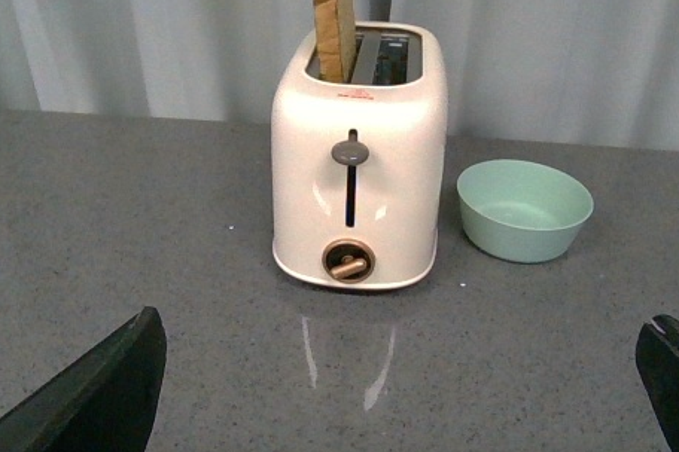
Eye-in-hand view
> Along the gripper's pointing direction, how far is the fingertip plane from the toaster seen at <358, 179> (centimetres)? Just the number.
28.6
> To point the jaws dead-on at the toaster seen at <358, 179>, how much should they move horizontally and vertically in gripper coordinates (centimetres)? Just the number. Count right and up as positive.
(0.2, -11.8)
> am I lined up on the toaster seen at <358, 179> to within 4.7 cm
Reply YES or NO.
NO
